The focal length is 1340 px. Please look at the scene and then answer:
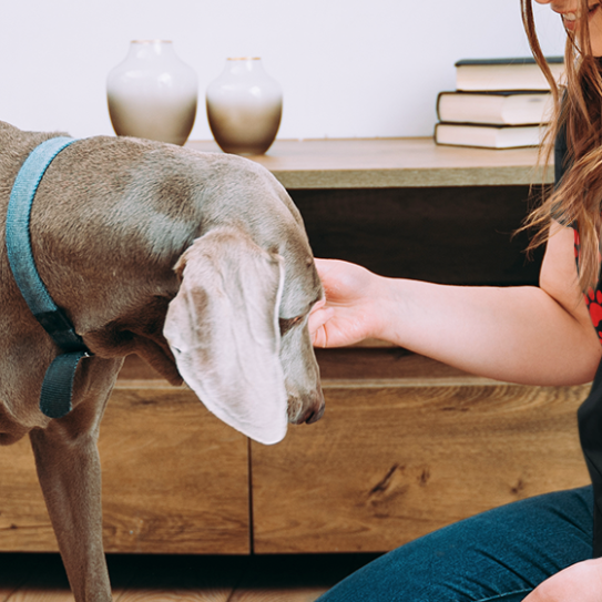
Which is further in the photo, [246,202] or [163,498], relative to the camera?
[163,498]

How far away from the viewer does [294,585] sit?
6.90 ft

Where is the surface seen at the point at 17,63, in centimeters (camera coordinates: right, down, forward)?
(-50, -42, 241)

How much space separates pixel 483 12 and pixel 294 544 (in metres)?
0.96

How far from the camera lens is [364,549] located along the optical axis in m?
2.03

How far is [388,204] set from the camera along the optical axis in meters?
2.30

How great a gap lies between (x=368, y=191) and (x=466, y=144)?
0.84 ft

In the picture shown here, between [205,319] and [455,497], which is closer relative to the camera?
[205,319]

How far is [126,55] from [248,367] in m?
1.22

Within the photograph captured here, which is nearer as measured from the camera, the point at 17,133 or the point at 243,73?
the point at 17,133

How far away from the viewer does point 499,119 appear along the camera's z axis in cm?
202

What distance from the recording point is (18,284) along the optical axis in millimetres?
1280

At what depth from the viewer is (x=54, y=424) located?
57.7 inches

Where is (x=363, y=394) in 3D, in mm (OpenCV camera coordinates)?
(92, 138, 1981)

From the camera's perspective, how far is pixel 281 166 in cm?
191

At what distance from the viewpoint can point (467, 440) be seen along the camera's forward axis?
1.98 m

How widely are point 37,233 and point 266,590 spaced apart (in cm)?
98

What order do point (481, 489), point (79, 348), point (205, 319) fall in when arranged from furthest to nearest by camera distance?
1. point (481, 489)
2. point (79, 348)
3. point (205, 319)

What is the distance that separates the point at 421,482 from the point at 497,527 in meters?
0.45

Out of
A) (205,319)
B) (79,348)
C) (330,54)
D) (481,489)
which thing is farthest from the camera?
(330,54)

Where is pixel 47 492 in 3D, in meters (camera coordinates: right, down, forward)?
(-0.28, 0.22, 1.54)

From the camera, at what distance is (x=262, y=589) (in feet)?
6.87

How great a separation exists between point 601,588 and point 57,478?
2.06 feet
